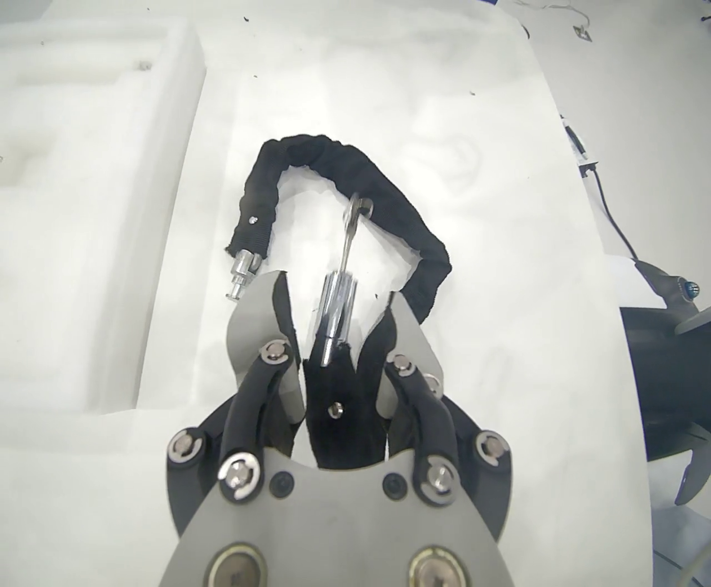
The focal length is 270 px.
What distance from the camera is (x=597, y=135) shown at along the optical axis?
4.049 ft

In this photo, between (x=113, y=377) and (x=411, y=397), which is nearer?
(x=411, y=397)

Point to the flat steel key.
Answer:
(350,239)

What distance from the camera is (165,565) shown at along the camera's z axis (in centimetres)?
13.8

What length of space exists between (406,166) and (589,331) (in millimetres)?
213

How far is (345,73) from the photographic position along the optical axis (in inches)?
10.23

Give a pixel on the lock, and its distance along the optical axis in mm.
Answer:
(334, 318), 117 mm

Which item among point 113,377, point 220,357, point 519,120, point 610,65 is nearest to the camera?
point 113,377

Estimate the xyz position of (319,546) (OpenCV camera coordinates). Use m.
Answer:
(-0.004, 0.048, 0.049)

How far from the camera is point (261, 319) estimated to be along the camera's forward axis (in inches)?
3.42

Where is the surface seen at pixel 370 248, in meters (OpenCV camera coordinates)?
(0.024, -0.040, 0.210)

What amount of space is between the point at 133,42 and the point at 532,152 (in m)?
0.382

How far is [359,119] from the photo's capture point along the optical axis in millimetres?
245

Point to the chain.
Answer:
(334, 161)

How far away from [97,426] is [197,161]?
7.94 inches

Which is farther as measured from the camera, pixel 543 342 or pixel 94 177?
pixel 543 342

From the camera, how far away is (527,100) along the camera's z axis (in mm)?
288

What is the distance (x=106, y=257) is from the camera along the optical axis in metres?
0.142

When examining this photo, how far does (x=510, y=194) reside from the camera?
24.4cm

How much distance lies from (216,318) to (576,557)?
0.308 metres
